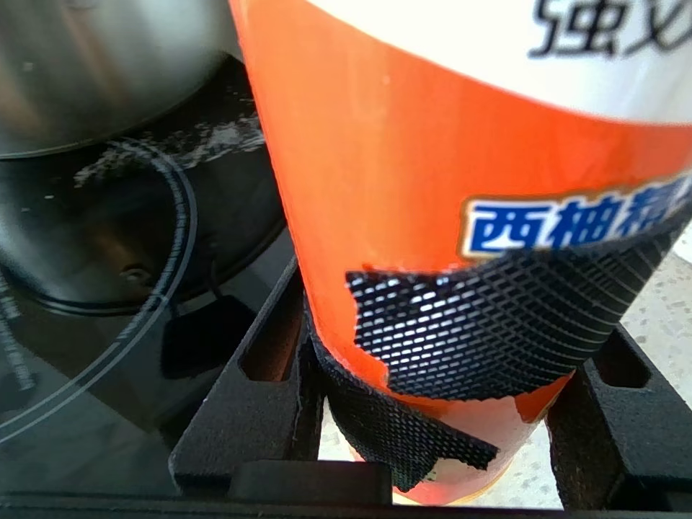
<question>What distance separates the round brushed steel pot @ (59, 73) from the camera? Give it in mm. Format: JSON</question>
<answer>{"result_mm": 228}</answer>
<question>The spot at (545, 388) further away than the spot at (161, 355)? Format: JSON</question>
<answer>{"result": false}</answer>
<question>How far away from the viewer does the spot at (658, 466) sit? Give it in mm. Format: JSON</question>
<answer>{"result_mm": 66}</answer>
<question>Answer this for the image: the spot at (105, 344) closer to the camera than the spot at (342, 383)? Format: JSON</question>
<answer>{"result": false}</answer>
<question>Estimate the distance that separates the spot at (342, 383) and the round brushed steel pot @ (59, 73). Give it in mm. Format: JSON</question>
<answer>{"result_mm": 223}</answer>
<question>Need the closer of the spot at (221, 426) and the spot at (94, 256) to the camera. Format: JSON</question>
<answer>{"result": "spot at (221, 426)"}</answer>
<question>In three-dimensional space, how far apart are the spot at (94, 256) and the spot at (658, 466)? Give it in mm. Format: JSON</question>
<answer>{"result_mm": 224}</answer>
